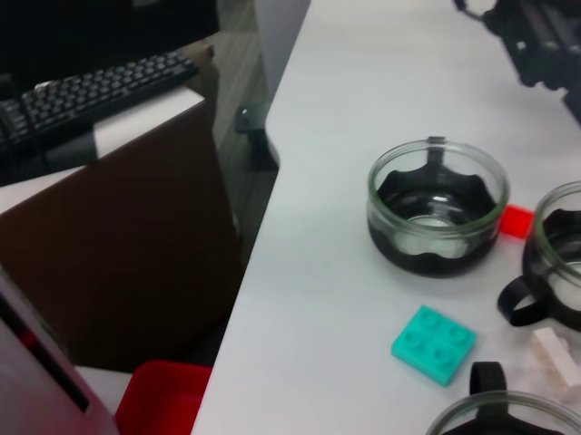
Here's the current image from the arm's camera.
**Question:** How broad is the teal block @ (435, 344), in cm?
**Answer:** 3.1 centimeters

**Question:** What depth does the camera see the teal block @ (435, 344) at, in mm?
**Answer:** 274 millimeters

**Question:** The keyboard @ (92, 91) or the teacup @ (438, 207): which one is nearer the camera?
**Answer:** the teacup

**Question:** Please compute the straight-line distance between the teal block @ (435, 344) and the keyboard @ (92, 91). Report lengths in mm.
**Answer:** 712 millimeters

